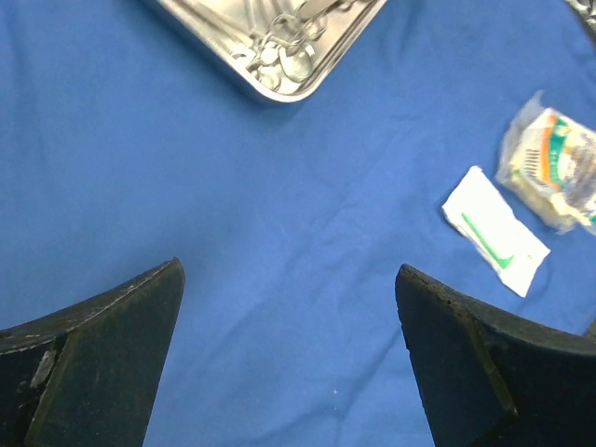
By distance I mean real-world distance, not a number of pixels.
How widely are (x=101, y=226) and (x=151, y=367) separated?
163mm

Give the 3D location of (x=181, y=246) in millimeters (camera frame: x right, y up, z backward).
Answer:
(-79, -15, -263)

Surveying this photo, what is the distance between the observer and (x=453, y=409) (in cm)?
9.4

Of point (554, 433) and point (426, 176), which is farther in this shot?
point (426, 176)

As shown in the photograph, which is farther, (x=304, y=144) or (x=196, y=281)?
(x=304, y=144)

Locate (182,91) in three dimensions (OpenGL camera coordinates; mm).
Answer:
(-79, 97, -264)

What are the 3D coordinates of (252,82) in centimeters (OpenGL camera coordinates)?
(-2.5, 9.4, -23.8)

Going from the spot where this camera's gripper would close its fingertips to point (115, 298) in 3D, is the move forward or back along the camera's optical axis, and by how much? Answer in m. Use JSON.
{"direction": "back", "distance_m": 0.048}

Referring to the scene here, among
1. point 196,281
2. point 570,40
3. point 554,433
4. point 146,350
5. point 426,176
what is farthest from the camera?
point 570,40

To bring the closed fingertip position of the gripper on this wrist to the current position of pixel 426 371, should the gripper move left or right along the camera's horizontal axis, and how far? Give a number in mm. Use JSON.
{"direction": "right", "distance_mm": 43}

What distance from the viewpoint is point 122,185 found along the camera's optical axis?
25.2cm

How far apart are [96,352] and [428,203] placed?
0.972ft

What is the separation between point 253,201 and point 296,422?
177 mm

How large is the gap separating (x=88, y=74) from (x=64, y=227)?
4.12 inches

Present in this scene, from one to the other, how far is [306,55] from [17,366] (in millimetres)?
287

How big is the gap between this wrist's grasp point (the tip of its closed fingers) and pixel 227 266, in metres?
0.132

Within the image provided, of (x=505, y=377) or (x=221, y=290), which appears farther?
(x=221, y=290)

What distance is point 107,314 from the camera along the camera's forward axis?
3.58 inches

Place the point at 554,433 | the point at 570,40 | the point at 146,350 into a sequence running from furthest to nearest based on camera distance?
the point at 570,40 > the point at 146,350 > the point at 554,433

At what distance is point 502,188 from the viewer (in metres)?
0.346

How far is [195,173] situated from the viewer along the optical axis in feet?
0.874

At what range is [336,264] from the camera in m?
0.298

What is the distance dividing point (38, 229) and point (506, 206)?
15.14 inches

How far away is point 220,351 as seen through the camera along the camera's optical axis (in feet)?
0.886

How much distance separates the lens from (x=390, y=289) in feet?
1.026

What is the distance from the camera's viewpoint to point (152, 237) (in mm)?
258

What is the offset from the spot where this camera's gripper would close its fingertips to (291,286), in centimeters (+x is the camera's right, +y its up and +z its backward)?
(0.2, -2.8, -13.7)
